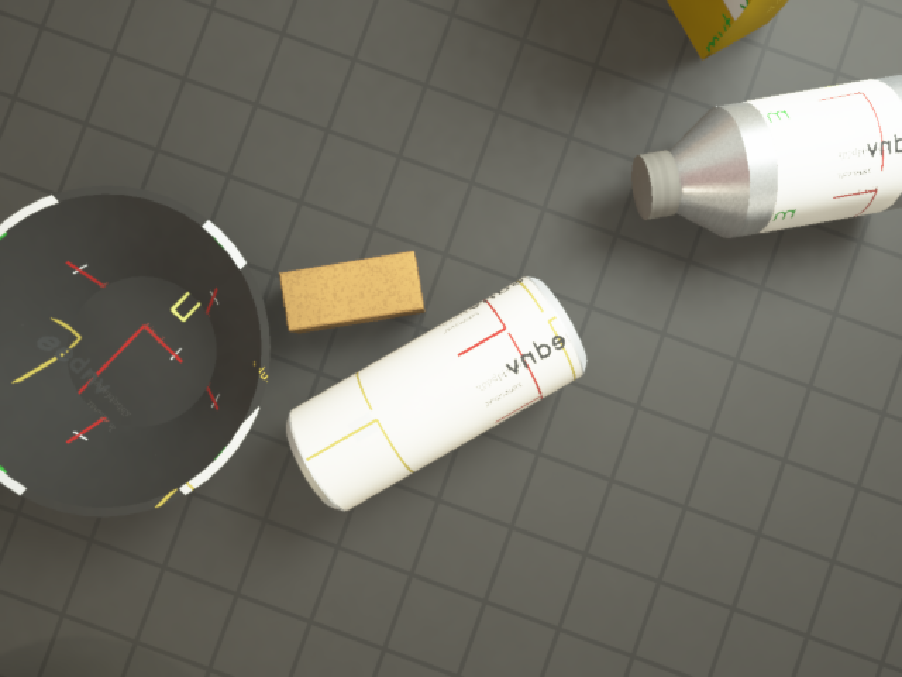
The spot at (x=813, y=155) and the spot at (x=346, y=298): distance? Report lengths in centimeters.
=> 21.4
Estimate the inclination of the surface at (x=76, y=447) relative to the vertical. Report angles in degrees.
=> 41
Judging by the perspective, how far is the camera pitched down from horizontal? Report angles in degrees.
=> 88
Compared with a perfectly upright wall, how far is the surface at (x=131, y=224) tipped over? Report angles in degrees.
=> 40
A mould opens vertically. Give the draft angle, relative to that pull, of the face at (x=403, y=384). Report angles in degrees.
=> 65
